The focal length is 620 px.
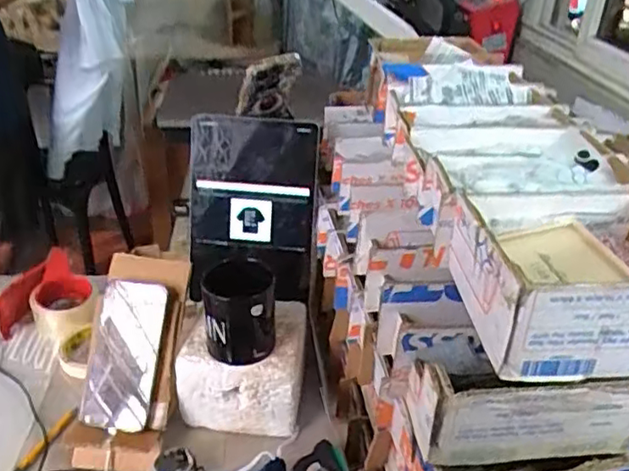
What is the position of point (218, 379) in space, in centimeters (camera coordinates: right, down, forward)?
(-11.5, 17.3, 73.9)

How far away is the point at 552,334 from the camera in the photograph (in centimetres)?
39.0

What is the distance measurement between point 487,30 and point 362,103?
3.036 ft

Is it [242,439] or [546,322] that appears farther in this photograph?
[242,439]

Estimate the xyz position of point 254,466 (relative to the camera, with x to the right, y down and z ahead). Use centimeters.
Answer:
(-6.6, 25.4, 68.0)

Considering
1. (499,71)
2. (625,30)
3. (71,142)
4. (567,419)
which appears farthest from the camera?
(71,142)

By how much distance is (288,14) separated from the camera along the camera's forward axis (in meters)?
2.278

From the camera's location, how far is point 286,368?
725 millimetres

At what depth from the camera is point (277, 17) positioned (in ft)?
7.749

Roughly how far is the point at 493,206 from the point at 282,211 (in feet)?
1.260

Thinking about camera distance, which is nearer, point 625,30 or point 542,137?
point 542,137

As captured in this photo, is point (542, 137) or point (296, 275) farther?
point (296, 275)

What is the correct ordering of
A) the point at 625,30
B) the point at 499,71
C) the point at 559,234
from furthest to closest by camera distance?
the point at 625,30, the point at 499,71, the point at 559,234

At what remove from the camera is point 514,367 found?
15.96 inches

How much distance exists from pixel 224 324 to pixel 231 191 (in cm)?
20.1

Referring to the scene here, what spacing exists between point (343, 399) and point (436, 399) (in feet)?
1.238

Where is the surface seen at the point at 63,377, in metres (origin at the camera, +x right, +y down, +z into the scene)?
(-0.354, 0.200, 0.872)

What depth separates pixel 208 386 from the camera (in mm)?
750

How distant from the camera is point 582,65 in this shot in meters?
1.348

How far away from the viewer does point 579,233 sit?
48.5cm

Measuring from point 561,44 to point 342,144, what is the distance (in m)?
1.234

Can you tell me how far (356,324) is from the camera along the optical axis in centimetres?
65.9

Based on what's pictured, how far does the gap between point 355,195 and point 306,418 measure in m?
0.300
